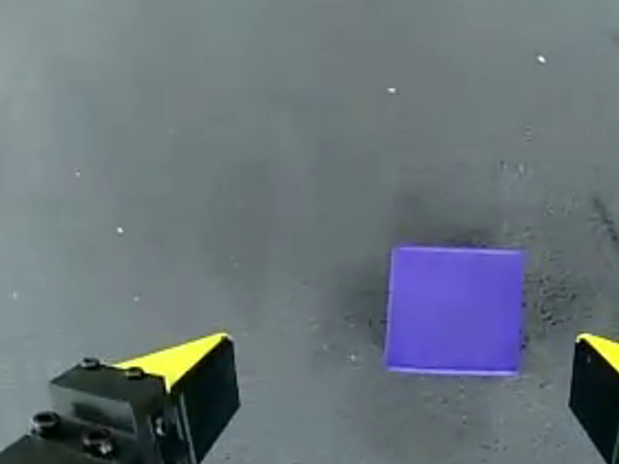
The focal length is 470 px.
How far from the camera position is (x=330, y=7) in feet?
0.547

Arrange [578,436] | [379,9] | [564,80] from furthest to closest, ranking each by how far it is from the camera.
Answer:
1. [379,9]
2. [564,80]
3. [578,436]

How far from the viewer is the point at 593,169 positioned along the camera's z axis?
0.415 feet

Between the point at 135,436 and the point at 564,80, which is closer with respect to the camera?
the point at 135,436

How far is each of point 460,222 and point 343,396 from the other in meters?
0.063

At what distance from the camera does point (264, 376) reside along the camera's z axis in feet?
0.454

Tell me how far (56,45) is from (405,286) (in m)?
0.216

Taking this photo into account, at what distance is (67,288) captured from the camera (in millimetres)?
165

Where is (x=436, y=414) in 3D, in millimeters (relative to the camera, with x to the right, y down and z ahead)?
(34, 53, 123)

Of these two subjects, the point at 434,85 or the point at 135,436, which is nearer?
the point at 135,436

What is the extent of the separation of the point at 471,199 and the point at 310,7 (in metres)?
0.099

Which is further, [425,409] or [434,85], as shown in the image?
[434,85]

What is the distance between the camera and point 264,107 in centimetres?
16.2

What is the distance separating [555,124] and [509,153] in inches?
0.78

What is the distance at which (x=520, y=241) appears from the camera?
5.03 inches

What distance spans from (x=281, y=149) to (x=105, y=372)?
97 millimetres

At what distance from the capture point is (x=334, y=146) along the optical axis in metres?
0.151

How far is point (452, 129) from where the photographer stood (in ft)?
0.466

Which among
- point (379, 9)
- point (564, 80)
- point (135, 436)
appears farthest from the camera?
point (379, 9)

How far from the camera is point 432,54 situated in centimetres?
15.1

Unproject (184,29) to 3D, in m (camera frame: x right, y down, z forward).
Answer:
(-0.057, -0.083, 0.183)

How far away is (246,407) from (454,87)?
0.124 meters

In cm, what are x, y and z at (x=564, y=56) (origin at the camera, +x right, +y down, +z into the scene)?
(8.8, -6.2, 13.8)
